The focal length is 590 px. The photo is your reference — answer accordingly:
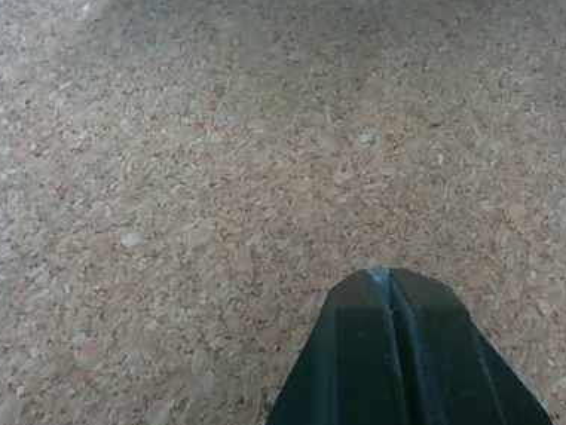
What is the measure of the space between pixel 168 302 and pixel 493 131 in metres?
0.077

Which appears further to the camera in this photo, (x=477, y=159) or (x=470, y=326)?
(x=477, y=159)

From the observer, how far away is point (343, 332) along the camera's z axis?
0.076m

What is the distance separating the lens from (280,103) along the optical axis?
0.135 metres

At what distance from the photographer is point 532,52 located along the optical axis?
0.458 ft

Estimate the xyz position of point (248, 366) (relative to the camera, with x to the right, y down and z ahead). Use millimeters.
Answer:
(-6, 26, 98)

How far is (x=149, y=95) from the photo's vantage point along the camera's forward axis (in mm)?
140

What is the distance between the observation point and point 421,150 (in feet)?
0.406

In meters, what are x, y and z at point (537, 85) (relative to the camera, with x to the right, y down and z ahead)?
(0.059, -0.030, 0.133)

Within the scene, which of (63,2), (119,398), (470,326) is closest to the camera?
(470,326)

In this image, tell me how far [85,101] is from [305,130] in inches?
2.05

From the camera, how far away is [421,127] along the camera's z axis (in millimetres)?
128

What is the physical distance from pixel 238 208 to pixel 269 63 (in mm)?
44

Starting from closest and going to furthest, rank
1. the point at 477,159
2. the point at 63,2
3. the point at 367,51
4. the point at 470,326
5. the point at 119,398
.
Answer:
the point at 470,326, the point at 119,398, the point at 477,159, the point at 367,51, the point at 63,2

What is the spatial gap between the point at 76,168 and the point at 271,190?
0.042m

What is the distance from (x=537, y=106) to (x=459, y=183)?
0.099 ft

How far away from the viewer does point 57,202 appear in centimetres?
12.3

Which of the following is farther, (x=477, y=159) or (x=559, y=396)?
(x=477, y=159)

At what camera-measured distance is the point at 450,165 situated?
12.1 cm

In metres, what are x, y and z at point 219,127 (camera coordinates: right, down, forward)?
(-0.014, -0.019, 0.132)

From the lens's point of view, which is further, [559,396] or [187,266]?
[187,266]

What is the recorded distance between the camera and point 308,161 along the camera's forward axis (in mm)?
124
